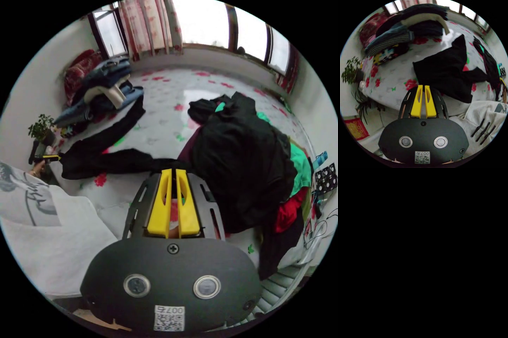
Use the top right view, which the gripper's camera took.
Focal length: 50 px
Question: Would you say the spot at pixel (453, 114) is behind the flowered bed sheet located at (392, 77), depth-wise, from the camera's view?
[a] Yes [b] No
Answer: b

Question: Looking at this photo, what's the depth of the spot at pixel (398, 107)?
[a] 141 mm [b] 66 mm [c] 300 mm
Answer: c

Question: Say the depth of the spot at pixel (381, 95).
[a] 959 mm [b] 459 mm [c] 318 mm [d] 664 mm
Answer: c

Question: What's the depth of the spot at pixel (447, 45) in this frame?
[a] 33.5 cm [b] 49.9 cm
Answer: a

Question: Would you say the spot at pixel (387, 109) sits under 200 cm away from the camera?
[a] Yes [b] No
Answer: a

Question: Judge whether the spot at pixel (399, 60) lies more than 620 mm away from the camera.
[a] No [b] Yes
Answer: a

